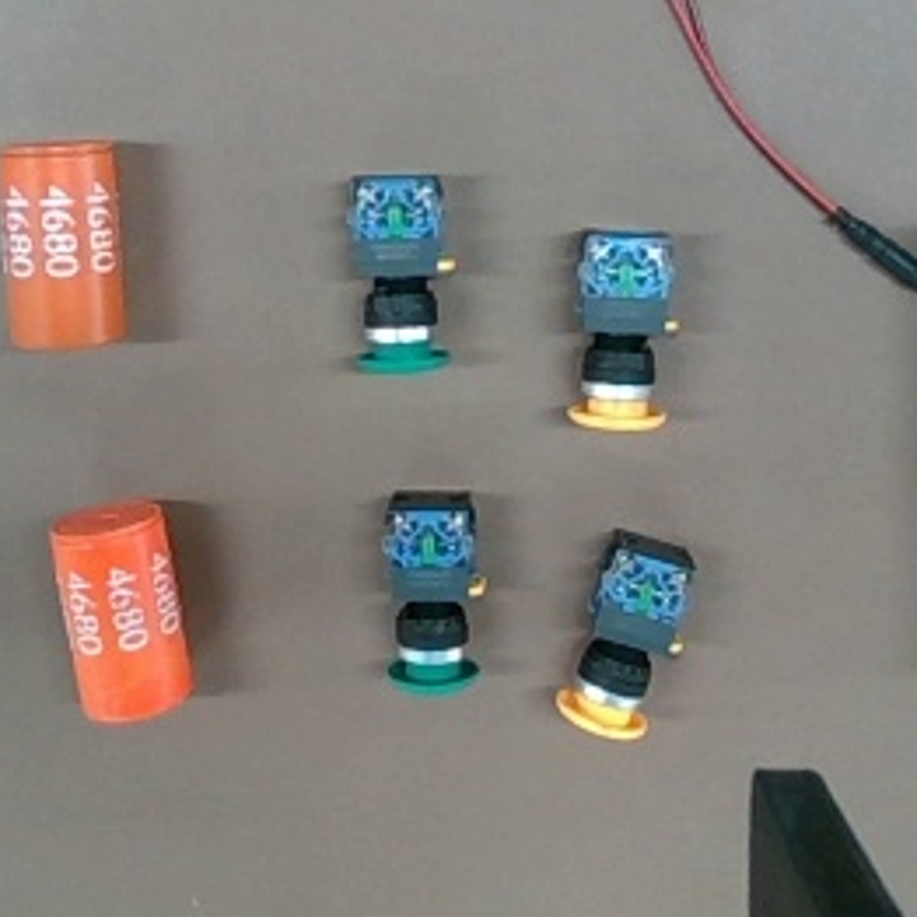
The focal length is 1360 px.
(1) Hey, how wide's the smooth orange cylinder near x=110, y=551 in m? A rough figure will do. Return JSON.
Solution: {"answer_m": 0.04}
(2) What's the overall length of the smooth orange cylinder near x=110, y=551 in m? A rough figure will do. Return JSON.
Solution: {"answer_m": 0.09}
